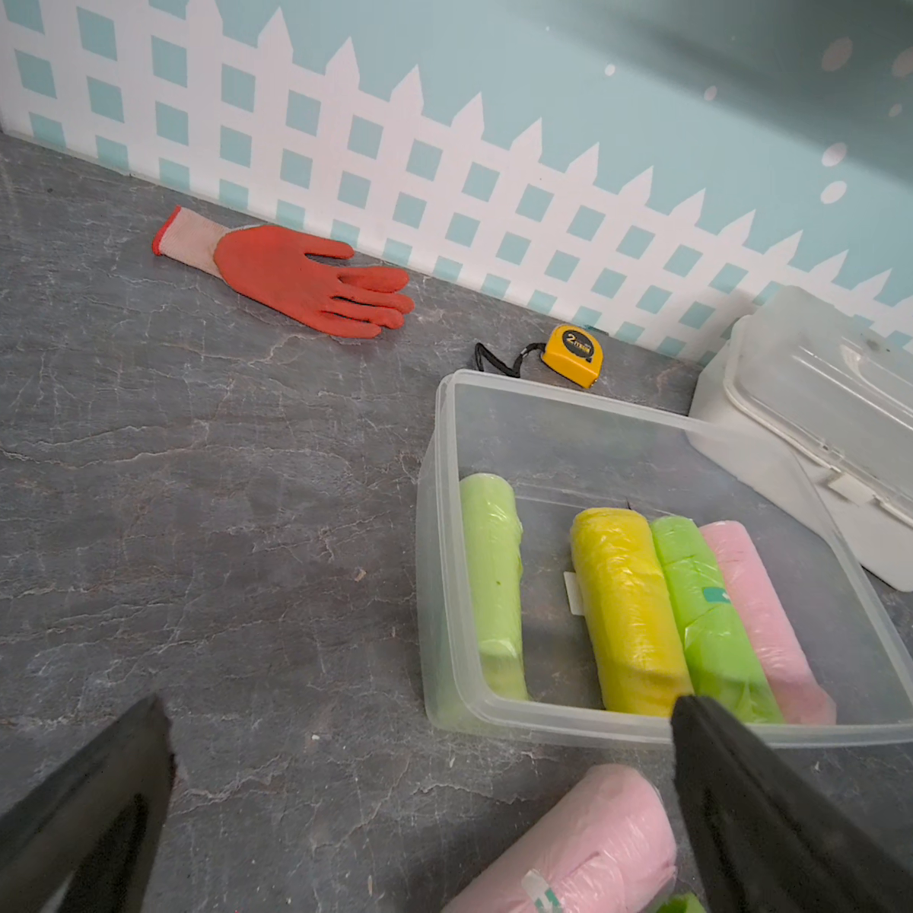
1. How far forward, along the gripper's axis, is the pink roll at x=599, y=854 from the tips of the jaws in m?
About 0.069m.
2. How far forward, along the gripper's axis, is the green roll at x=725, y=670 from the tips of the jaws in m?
About 0.161m.
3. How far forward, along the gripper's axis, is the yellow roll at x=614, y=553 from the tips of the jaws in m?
About 0.210m.
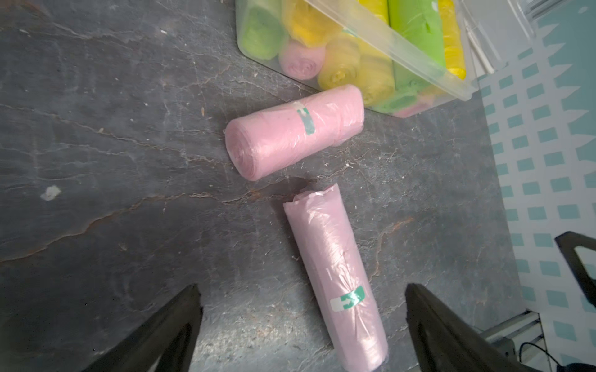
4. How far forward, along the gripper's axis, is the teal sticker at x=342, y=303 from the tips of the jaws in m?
About 0.041m.
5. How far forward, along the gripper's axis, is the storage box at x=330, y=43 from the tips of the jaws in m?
About 0.143m.
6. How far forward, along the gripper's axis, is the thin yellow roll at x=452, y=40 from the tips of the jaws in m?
About 0.223m.
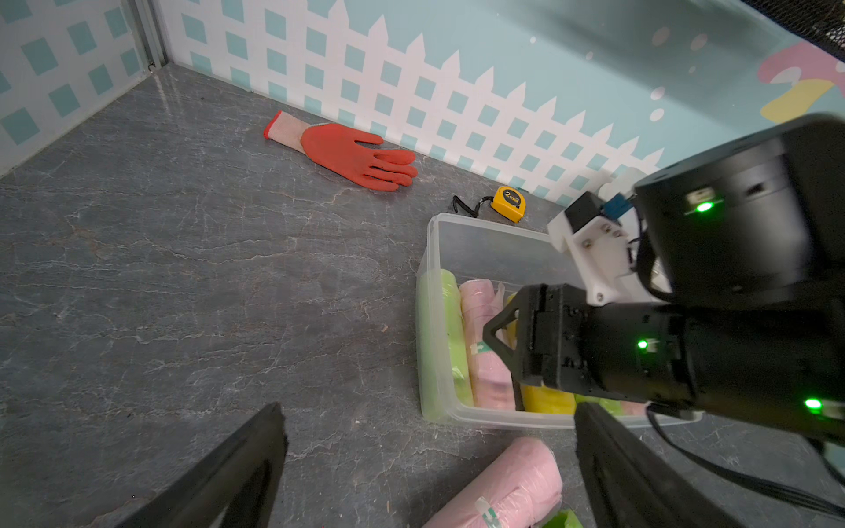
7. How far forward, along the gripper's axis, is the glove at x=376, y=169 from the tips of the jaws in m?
About 0.404m.
